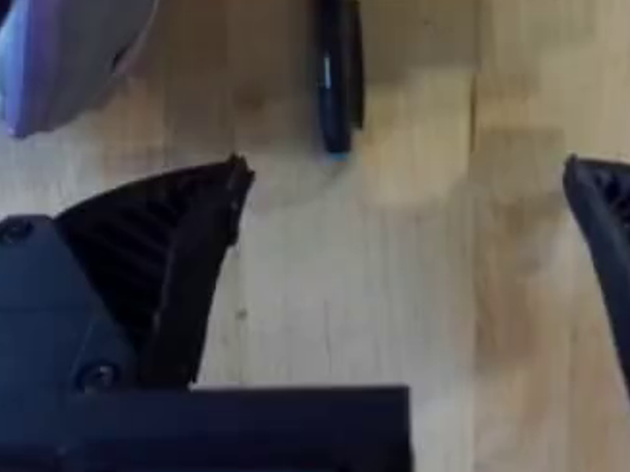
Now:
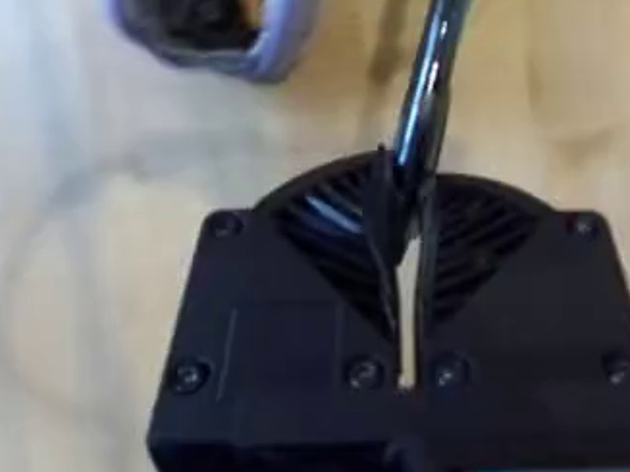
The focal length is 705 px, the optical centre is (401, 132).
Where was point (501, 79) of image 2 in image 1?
[428, 113]
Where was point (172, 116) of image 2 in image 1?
out of view
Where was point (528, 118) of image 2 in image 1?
[461, 167]
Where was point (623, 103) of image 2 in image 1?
[592, 149]
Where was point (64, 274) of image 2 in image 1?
out of view
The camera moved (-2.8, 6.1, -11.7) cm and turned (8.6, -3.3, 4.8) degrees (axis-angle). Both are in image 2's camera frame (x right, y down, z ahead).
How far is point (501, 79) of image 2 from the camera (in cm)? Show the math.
In image 1: (428, 113)
Lens distortion: small
Corrected for the turn = (428, 113) rotated by (-8.6, 3.3, -4.8) degrees = (472, 215)
Shift in y = 215 − 79 = 136 px
Pixels from centre = 215 − 132 = 83 px
Depth = (focal length × move down − pixels from centre × move ahead) / shift = (705 × 6.1 − 83 × (-11.7)) / 136 = (4300.5 − (-971.1)) / 136 = 5271.6 / 136 = 38.8 cm
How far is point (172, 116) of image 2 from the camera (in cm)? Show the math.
In image 1: out of view, so can't triangulate
Depth by eye ≈ 34.8 cm
